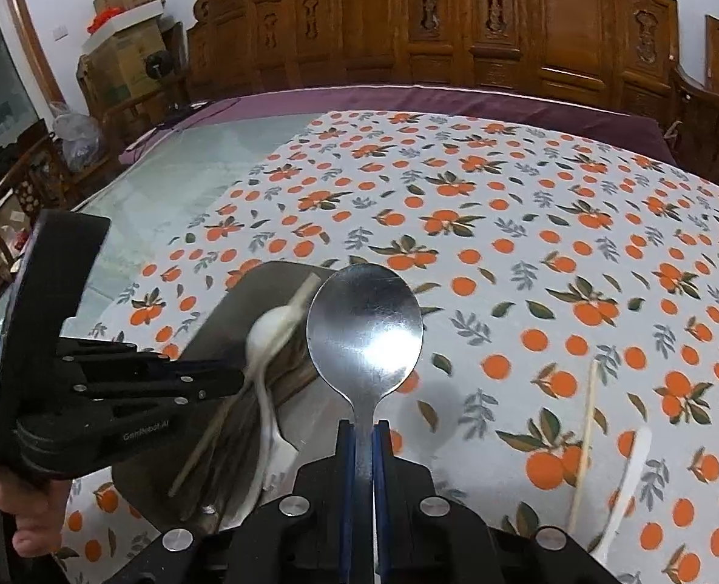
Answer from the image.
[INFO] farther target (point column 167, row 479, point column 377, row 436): point column 167, row 479
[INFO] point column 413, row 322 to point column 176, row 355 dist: 10.6 inches
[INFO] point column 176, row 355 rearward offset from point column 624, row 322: 2.4 inches
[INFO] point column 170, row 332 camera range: 13.4 inches
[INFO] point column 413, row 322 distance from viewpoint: 5.2 inches
